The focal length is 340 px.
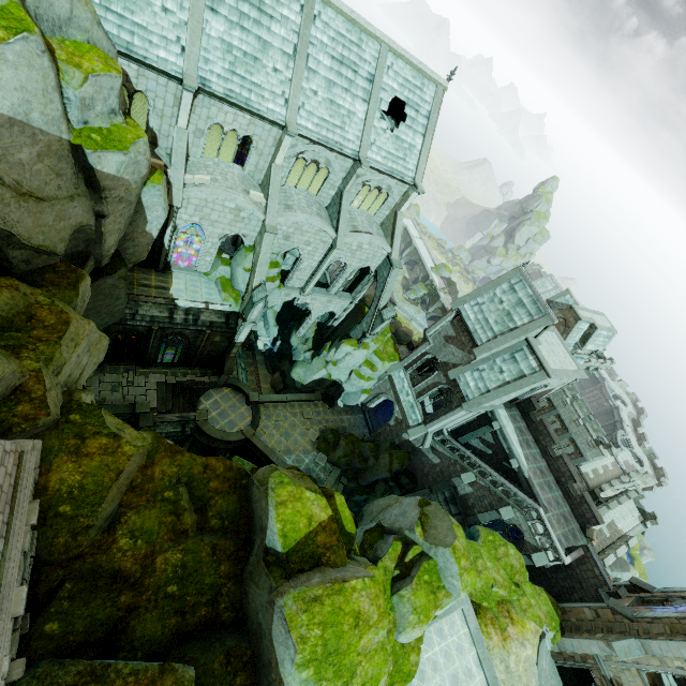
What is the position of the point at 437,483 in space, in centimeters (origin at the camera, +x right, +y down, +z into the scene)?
(855, 1271, 3092)

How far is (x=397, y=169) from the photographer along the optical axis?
1078 inches

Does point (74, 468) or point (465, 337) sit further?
point (465, 337)

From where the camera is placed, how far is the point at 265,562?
11281 millimetres

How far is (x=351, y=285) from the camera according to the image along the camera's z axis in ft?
116

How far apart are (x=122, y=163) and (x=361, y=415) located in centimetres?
3204

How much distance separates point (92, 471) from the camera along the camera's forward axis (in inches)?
428

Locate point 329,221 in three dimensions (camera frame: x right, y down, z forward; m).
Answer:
(-1.08, -9.80, 27.64)

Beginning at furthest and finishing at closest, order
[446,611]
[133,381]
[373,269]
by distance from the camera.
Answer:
[373,269] → [133,381] → [446,611]

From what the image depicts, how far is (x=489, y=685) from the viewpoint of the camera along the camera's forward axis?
17203 mm

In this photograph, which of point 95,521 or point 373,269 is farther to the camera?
point 373,269

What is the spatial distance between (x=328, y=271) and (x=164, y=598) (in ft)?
110

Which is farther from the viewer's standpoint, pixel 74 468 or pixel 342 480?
pixel 342 480

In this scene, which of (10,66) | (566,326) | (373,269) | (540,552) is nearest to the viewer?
(10,66)

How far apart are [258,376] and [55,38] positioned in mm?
35783

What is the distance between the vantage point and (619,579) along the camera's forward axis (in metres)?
53.9

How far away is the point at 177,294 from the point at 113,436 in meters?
15.1

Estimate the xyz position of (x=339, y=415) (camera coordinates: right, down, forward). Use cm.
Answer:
(-41, 794, 3762)

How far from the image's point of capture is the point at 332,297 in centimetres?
3328

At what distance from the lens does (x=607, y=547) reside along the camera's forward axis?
34.8 m

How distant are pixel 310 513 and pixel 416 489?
2521 cm

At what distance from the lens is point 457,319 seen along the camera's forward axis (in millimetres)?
30734

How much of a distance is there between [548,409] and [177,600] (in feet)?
163
